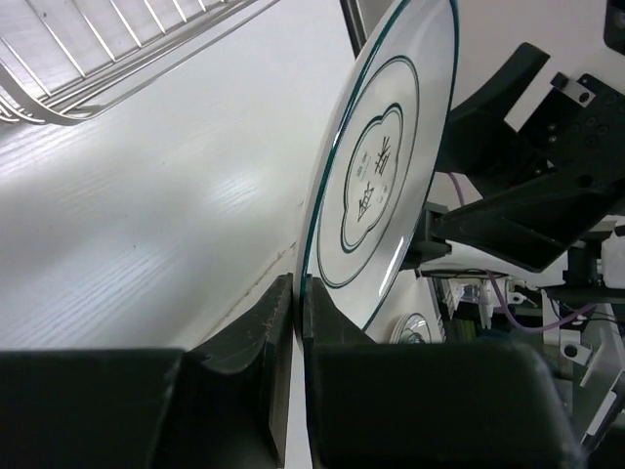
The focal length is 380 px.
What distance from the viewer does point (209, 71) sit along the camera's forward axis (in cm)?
39.3

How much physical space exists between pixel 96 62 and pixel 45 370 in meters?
0.338

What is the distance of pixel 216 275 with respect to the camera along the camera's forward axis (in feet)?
1.292

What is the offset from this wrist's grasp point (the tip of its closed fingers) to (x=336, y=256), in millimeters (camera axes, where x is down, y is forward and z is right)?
(-8, 46, 17)

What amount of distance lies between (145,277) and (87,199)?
0.255 feet

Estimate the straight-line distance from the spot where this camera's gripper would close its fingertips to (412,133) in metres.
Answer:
0.115

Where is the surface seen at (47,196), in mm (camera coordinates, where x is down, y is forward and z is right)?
(-27, 267, -190)

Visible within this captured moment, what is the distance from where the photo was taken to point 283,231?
0.489 m

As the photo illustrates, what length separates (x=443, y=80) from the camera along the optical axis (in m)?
0.210

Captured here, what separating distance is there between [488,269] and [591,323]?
41.6cm

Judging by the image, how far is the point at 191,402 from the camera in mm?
39

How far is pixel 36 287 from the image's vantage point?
0.260 meters

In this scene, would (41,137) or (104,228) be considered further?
(104,228)

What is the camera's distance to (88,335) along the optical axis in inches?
11.31

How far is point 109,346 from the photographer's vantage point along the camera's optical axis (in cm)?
30.0

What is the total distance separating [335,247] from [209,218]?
0.761 ft

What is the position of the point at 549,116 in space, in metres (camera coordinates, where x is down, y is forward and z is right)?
(-0.079, 0.254, 0.156)

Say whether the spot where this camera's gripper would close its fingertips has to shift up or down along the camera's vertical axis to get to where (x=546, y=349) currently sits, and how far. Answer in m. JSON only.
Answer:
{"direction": "down", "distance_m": 0.223}

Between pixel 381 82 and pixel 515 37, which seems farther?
pixel 515 37

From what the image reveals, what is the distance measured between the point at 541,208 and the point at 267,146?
326 mm

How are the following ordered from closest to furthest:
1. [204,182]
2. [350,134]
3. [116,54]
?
[350,134] → [116,54] → [204,182]

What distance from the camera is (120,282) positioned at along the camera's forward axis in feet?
1.010

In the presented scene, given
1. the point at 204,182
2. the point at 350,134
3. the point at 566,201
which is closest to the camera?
the point at 350,134

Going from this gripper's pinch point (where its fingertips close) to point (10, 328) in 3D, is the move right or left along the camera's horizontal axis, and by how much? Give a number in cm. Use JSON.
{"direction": "left", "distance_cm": 19.3}

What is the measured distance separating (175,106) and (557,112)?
0.313 m

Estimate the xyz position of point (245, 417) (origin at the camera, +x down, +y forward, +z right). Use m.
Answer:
(0.027, 0.055, -0.010)

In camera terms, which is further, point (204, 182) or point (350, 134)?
point (204, 182)
